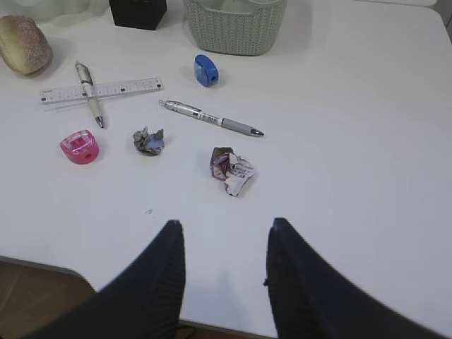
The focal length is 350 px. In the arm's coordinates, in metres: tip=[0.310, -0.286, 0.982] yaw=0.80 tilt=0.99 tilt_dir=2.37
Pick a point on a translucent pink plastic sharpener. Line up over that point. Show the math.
Translucent pink plastic sharpener: pixel (80, 147)
Going straight down, the gripper lands at: (220, 318)
Offset right in the image ≈ -0.160 m
Offset up in the image ≈ 0.183 m
Image right, in the arm's axes = (cos(yaw), sin(yaw)) = (cos(0.80), sin(0.80)) = (0.697, 0.717)
Image up, in the arm's axes = (-sin(yaw), cos(yaw)) = (-0.717, 0.697)
Move = offset right · image right + offset up · image up = -0.160 · (0.697, 0.717) + 0.183 · (-0.717, 0.697) = (-0.243, 0.013) m
Goal = tip + move = (0.310, -0.286) + (-0.243, 0.013) = (0.067, -0.273) m
Length of the move = √((-0.243)² + 0.013²) = 0.243 m
Lined up to begin with (within 0.02 m)? 0.243 ≥ 0.02, so no
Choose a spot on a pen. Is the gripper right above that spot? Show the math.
Pen: pixel (176, 106)
Going straight down, the gripper lands at: (220, 318)
Offset right in the image ≈ -0.055 m
Offset up in the image ≈ 0.260 m
Image right, in the arm's axes = (cos(yaw), sin(yaw)) = (cos(0.80), sin(0.80)) = (0.697, 0.717)
Image up, in the arm's axes = (-sin(yaw), cos(yaw)) = (-0.717, 0.697)
Move = offset right · image right + offset up · image up = -0.055 · (0.697, 0.717) + 0.260 · (-0.717, 0.697) = (-0.225, 0.142) m
Goal = tip + move = (0.310, -0.286) + (-0.225, 0.142) = (0.085, -0.144) m
Length of the move = √((-0.225)² + 0.142²) = 0.266 m
Lined up (within 0.02 m)? 0.266 ≥ 0.02, so no
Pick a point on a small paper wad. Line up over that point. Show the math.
Small paper wad: pixel (229, 169)
Going straight down, the gripper lands at: (220, 318)
Offset right in the image ≈ 0.013 m
Offset up in the image ≈ 0.153 m
Image right, in the arm's axes = (cos(yaw), sin(yaw)) = (cos(0.80), sin(0.80)) = (0.697, 0.717)
Image up, in the arm's axes = (-sin(yaw), cos(yaw)) = (-0.717, 0.697)
Move = offset right · image right + offset up · image up = 0.013 · (0.697, 0.717) + 0.153 · (-0.717, 0.697) = (-0.101, 0.116) m
Goal = tip + move = (0.310, -0.286) + (-0.101, 0.116) = (0.209, -0.170) m
Length of the move = √((-0.101)² + 0.116²) = 0.154 m
Lined up to begin with (within 0.02 m)? 0.154 ≥ 0.02, so no
